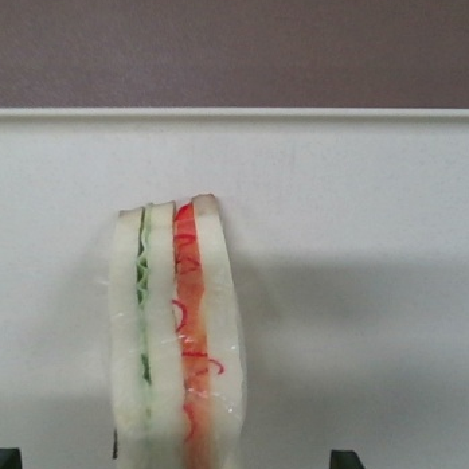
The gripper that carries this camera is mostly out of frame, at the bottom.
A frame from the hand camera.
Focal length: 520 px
(1) distance left right from fingers to the cream tray at <430, 299> in m?
Solution: right: 0.118 meters
(2) How far forward of the tool tip is the sandwich at <179, 379>, along the tool axis in m?
Solution: about 0.023 meters
(3) What's the range from the camera to the cream tray at <430, 299> in m?
Solution: about 0.257 meters
